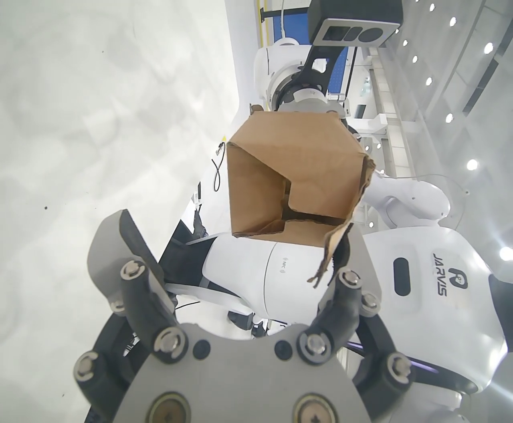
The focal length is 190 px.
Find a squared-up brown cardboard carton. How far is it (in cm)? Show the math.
Position in the image: (299, 174)
Edges: (226, 148), (356, 206)
Span in pixels = √((356 − 226)² + (206 − 148)²) = 142 px
Actual span ≈ 9.0 cm
Distance from the camera = focal length × actual span / span in pixels = 190 × 9.0 / 142 = 12.0 cm
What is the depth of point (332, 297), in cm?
7.3
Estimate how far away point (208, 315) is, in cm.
207.6
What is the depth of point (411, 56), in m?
4.605
